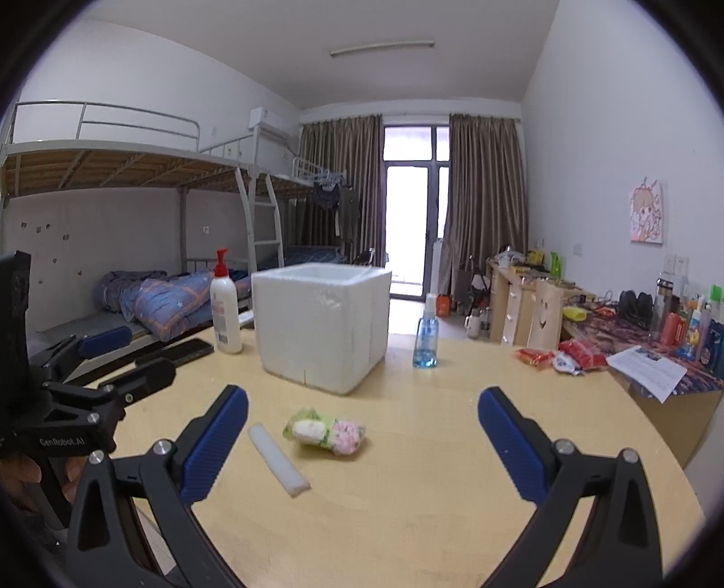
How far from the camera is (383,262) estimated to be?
12.925 ft

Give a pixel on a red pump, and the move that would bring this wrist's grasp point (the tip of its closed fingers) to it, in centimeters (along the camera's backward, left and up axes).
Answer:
[225, 312], offset (-33.6, 25.2, 2.8)

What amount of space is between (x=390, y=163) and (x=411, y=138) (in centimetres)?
51.4

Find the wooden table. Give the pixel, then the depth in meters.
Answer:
(430, 498), 0.209 meters

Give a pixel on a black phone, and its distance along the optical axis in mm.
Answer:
[186, 353], 442 mm

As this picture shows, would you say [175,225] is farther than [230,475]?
Yes

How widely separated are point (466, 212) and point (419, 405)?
11.416 feet

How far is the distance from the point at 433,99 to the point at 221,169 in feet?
10.386

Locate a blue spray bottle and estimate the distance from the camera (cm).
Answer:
[426,335], 46.4 cm

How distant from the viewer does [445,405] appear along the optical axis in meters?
0.361

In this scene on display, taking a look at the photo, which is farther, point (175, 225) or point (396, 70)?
point (396, 70)

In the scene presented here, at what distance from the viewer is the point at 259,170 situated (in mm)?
1903

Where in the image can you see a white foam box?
(319, 324)

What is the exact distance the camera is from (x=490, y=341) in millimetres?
2474

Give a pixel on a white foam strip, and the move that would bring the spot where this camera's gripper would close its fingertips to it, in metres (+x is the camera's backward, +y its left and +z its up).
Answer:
[278,459], offset (-0.115, 0.086, -0.118)

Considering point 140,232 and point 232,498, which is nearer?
point 232,498

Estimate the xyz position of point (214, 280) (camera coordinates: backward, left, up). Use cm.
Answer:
(-46.5, 27.7, 5.2)

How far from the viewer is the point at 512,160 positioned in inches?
114.56

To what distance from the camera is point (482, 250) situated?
3.327m

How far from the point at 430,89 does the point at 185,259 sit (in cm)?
372.5

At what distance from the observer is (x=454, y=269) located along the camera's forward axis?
3468mm

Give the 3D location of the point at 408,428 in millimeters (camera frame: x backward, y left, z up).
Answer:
(-317, -57, -148)

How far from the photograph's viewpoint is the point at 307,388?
0.400 meters
